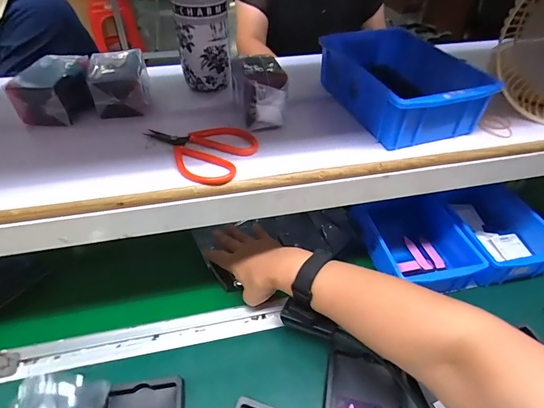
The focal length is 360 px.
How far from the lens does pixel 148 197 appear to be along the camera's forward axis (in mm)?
349

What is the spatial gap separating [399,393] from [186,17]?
20.05 inches

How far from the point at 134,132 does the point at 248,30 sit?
607mm

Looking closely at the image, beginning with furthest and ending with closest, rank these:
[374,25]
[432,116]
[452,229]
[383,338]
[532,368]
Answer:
[374,25] → [452,229] → [432,116] → [383,338] → [532,368]

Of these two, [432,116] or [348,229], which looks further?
[348,229]

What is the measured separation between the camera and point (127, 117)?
44.5cm

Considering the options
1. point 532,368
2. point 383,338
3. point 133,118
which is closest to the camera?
point 532,368

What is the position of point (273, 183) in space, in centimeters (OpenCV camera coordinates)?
(0.1, -2.1, 37.0)

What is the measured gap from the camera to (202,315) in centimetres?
51.3

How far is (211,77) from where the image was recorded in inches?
18.92

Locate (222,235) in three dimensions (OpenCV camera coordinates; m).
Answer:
(-0.076, 0.048, 0.554)

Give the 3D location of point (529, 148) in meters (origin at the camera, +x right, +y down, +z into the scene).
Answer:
(0.294, -0.063, 0.414)

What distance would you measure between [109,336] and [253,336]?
193mm

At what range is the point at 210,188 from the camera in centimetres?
35.8

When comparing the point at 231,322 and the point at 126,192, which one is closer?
the point at 126,192

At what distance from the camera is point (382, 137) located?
406mm

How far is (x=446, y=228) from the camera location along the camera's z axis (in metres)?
0.569

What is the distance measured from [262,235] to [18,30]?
680mm

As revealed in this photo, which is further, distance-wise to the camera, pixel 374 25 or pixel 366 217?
pixel 374 25

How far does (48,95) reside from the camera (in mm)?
400

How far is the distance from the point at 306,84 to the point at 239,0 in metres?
0.529

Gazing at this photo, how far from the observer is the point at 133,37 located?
7.919 ft

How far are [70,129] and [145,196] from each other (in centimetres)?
16.1
